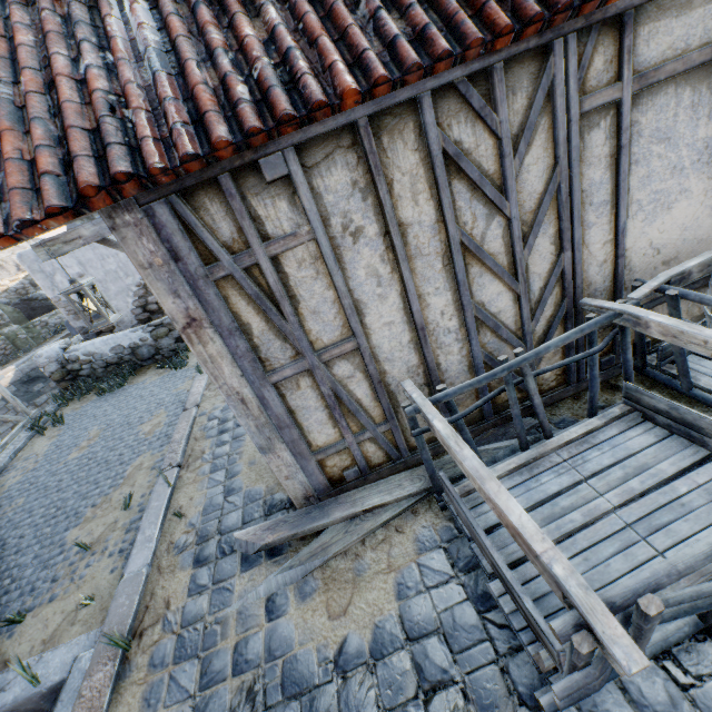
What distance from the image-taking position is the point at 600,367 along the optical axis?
11.3 ft

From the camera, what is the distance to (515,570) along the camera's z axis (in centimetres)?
234

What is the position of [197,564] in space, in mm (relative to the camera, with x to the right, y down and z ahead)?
(-1500, 1974, 3369)

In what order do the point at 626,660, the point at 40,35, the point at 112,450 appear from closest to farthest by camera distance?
the point at 626,660, the point at 40,35, the point at 112,450

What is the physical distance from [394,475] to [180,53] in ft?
11.3

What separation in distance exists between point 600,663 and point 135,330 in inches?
372

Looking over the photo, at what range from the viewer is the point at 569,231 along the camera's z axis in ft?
8.98

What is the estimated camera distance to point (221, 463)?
4.53 meters

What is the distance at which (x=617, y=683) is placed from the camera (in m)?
1.86

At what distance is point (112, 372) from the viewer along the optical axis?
334 inches

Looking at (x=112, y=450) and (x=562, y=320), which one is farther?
(x=112, y=450)

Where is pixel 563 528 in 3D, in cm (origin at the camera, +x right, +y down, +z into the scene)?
(142, 119, 244)

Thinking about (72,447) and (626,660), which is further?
(72,447)

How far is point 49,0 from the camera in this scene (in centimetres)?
235

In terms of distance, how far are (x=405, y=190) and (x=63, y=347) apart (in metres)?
9.69

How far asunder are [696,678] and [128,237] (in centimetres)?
387

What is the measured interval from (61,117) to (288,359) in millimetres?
1966

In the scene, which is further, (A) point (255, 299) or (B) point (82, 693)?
(B) point (82, 693)

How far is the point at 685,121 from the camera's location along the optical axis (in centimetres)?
260

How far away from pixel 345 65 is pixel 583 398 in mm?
3389

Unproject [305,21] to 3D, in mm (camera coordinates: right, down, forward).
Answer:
(-297, -1959, 2086)

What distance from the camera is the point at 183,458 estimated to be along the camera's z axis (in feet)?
16.0

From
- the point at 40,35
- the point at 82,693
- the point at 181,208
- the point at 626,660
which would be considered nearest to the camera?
the point at 626,660
